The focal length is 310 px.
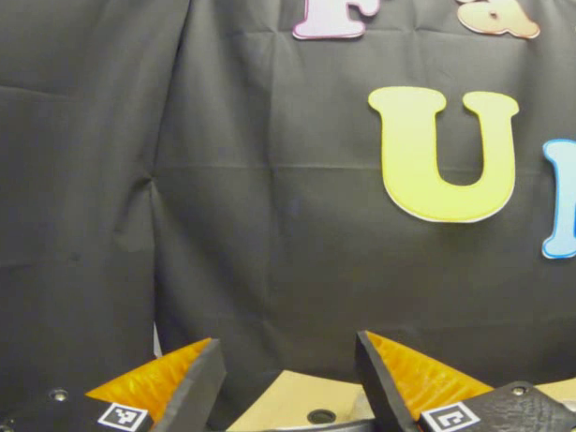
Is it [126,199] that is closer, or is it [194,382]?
[194,382]

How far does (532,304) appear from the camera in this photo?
500 mm

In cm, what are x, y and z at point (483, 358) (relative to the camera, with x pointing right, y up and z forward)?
(47.2, -40.3, 53.6)

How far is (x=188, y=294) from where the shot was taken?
2.275ft

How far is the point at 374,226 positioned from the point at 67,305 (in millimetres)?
687

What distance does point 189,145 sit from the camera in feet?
2.24

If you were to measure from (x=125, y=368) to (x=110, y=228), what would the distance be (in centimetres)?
40.7

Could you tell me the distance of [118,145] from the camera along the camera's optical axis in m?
0.61

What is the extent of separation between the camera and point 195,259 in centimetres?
68.5

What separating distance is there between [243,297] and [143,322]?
0.929 feet

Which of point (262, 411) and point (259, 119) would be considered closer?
point (262, 411)

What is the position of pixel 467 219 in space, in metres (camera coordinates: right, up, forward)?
(0.369, -0.013, 0.536)

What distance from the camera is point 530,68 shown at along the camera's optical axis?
476 millimetres

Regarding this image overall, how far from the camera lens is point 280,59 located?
651 millimetres

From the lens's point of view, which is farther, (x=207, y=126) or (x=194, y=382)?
(x=207, y=126)

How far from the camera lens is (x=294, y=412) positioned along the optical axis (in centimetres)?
50.5

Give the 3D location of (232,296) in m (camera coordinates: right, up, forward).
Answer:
(-0.130, -0.216, 0.674)

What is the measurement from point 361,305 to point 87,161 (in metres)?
0.70

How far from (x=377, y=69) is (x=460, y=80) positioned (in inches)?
7.89

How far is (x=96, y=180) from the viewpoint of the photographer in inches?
22.49

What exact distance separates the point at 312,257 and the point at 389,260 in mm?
162
